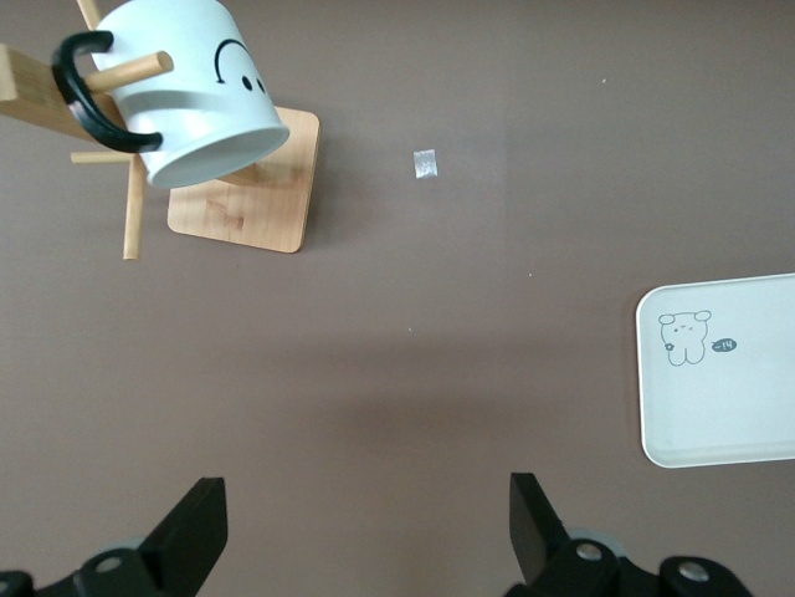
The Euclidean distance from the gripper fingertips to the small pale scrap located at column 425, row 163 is 442mm.
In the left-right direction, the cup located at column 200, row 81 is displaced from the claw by 106mm left.
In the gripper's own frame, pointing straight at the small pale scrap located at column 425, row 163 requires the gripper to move up.
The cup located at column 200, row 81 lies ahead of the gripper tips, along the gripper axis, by 129mm.
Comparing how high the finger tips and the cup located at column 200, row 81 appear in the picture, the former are lower.
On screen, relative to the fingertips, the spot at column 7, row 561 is lower.
